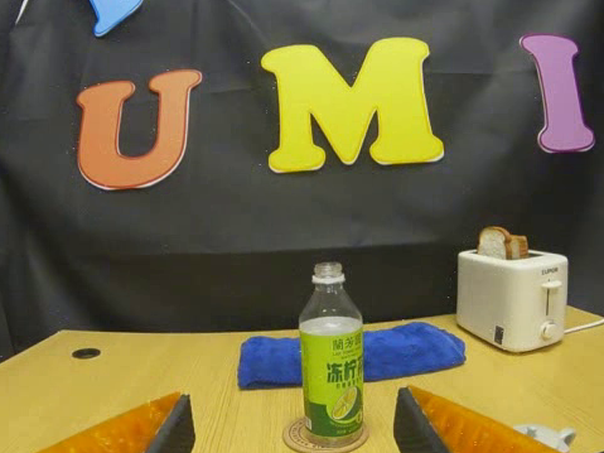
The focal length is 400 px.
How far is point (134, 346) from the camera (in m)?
0.657
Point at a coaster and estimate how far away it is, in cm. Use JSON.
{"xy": [304, 442], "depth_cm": 32.8}
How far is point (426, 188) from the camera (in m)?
0.708
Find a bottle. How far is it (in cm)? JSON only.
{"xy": [329, 360], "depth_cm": 32.8}
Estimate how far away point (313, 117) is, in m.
0.715
